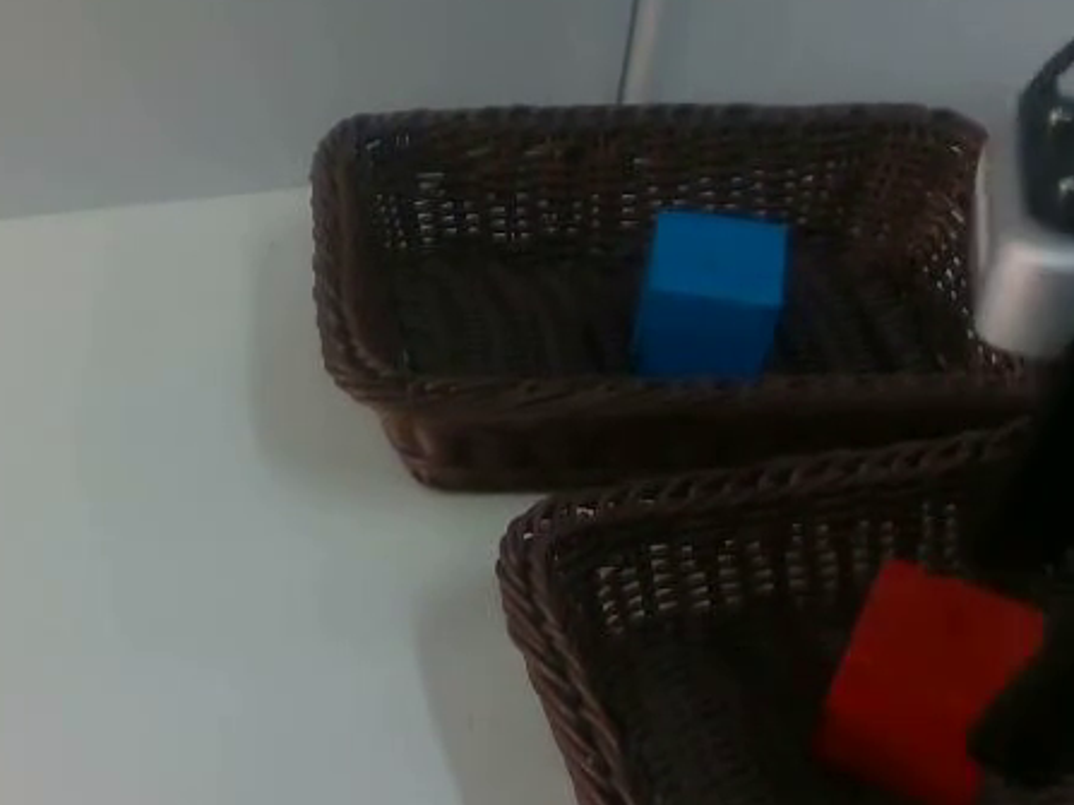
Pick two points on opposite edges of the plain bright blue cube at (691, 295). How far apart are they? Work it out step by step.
Physical size: about 5.2 cm
Edge pixels: (639, 290), (782, 306)
Size in the image = sqrt((782 - 639)^2 + (306 - 290)^2) = 144 px
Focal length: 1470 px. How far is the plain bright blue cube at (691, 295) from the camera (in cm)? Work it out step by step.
Depth = focal length * physical size / size in the image = 1470 * 5.2 / 144 = 53.1 cm
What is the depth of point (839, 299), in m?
0.639
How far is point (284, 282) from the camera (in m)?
0.674
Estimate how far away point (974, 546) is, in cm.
46.6
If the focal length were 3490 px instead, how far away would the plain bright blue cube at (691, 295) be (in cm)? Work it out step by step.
Depth = focal length * physical size / size in the image = 3490 * 5.2 / 144 = 126.0 cm
